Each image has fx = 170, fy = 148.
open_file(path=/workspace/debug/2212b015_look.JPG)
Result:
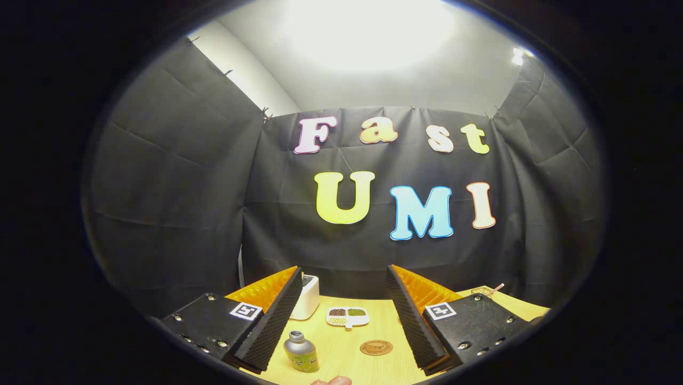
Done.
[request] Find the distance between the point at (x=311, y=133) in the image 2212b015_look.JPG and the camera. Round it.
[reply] 105 cm
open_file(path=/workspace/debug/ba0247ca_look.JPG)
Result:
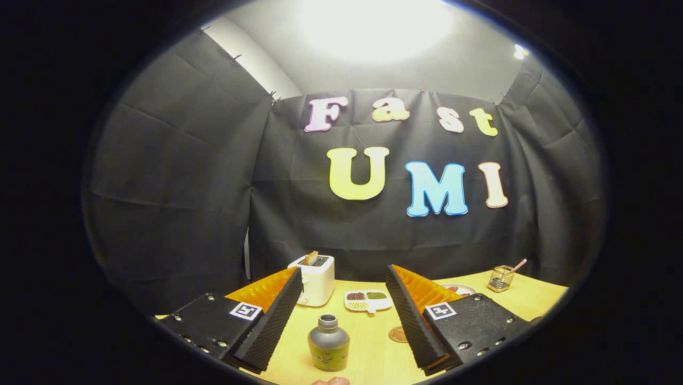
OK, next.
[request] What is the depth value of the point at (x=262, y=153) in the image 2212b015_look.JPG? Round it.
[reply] 103 cm
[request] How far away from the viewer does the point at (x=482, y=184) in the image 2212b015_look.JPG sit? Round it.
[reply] 79 cm
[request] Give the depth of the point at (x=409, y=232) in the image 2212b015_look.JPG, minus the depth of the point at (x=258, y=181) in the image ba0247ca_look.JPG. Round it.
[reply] -13 cm
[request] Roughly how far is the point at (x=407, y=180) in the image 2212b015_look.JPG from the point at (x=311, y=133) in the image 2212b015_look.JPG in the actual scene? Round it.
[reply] 69 cm
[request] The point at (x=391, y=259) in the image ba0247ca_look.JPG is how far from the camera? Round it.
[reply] 71 cm
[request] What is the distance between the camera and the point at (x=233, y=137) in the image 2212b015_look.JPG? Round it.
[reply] 86 cm
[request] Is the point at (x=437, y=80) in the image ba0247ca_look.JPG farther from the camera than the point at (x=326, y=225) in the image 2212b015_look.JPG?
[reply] yes
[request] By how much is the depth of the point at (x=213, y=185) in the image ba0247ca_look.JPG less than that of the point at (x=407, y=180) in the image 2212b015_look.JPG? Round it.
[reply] 21 cm
